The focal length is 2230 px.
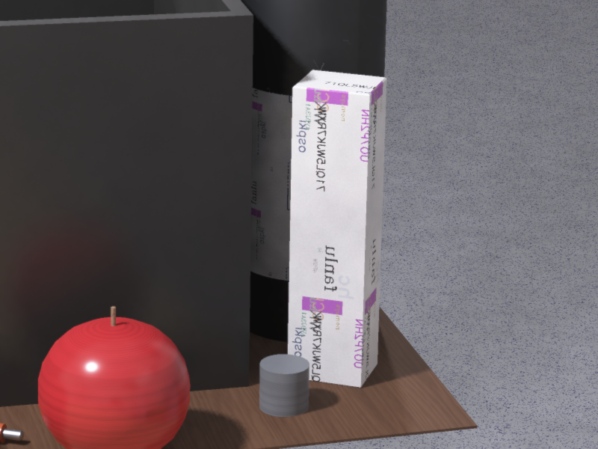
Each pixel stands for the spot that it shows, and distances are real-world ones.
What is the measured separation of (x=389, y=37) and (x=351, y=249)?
4.03 m

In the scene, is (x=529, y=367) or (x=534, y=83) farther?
(x=534, y=83)

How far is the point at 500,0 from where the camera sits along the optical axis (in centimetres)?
561.3

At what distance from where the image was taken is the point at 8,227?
1217 millimetres

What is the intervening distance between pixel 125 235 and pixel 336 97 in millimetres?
140

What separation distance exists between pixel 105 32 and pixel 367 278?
0.687 ft

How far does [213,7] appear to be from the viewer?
4.147 ft

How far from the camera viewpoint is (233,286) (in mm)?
1261

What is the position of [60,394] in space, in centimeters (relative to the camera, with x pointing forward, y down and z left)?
(115.5, 8.8, 12.4)

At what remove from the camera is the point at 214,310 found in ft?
4.14

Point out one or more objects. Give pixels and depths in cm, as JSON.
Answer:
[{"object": "cylinder", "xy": [284, 385], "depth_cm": 124.0}]

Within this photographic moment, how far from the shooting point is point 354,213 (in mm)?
1251

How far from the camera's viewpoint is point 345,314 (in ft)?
4.17

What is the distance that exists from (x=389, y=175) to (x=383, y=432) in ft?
10.11

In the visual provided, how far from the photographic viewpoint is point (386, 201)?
163.66 inches

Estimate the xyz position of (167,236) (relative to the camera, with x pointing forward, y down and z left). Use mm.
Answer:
(1241, 7, 73)

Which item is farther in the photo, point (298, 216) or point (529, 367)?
point (529, 367)

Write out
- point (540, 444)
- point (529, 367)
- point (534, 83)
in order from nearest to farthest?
point (540, 444) → point (529, 367) → point (534, 83)
